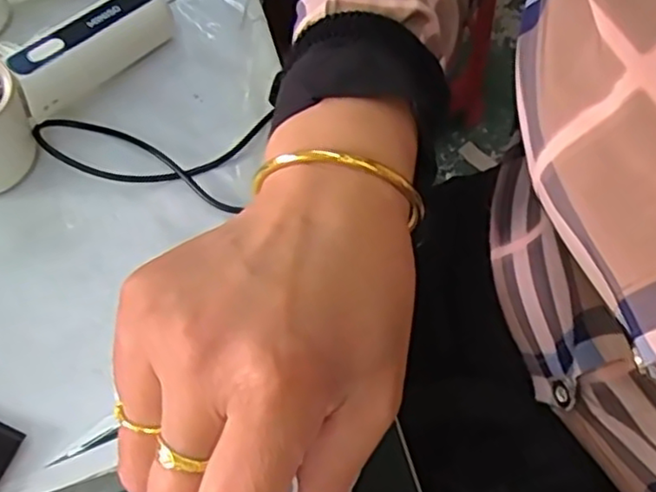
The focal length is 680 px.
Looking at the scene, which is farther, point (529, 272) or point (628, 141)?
point (529, 272)

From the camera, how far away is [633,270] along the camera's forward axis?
0.654ft

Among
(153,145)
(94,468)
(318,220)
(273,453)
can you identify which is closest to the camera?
(273,453)

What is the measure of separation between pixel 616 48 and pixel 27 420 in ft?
0.899

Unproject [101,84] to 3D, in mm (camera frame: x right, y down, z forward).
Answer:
(-127, -90, 380)

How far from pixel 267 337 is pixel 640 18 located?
5.18 inches

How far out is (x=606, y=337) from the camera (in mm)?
280

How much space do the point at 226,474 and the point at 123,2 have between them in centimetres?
29.0

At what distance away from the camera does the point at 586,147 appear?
205 millimetres

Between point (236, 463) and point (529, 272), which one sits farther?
point (529, 272)

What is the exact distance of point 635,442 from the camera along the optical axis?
0.943 feet

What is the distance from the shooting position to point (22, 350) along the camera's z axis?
1.050 feet

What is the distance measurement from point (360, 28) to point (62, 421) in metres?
0.213

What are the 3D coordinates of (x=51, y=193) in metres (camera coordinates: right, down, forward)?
(-0.144, -0.028, 0.356)

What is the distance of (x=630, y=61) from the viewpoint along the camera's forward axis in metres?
0.183

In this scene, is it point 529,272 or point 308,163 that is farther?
point 529,272

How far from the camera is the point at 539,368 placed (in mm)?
324

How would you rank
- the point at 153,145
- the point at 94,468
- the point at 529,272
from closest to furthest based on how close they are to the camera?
1. the point at 94,468
2. the point at 529,272
3. the point at 153,145

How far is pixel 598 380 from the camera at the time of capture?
288mm

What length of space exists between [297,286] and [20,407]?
17.4 cm

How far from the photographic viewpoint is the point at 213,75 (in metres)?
0.399

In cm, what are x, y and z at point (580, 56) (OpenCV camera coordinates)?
(7.6, -5.7, 20.3)

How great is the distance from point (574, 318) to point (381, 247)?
0.373 ft
